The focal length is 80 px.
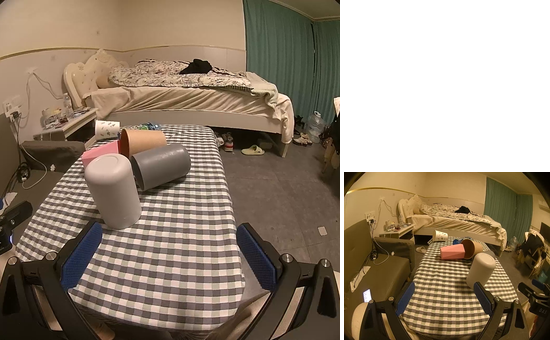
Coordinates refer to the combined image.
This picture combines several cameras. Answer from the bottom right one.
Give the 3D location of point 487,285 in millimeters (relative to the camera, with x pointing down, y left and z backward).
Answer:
(89, -153, -241)

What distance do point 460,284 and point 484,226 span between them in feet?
4.31

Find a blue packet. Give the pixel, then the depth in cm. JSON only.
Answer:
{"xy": [458, 240], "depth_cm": 36.9}

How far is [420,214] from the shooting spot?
54.64 inches

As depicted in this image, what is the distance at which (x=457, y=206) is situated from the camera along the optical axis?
87.20 inches

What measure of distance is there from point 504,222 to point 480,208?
48.70 inches

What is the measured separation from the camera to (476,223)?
1.16m

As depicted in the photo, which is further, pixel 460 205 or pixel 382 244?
pixel 460 205

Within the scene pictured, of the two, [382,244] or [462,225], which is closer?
[382,244]

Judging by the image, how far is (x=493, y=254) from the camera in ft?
0.99

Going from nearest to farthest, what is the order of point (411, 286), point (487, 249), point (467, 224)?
point (411, 286)
point (487, 249)
point (467, 224)

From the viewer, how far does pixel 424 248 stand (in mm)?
1350

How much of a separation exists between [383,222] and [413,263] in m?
0.83

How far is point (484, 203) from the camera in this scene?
6.559 ft

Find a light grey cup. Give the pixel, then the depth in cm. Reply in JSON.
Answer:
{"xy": [481, 270], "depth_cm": 18.8}

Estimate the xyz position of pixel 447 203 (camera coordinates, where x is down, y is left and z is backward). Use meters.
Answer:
(-1.920, -0.097, -2.202)

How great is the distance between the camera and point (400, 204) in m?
0.96

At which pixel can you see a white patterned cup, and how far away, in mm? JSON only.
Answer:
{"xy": [439, 235], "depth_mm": 449}

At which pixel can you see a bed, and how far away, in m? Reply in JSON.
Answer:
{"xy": [457, 223], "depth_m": 1.200}

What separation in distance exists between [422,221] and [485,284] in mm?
1352

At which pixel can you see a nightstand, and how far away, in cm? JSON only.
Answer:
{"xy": [398, 231], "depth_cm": 81.1}

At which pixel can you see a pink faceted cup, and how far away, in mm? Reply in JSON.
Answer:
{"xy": [452, 251], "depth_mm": 315}

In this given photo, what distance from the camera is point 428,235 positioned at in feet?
4.36
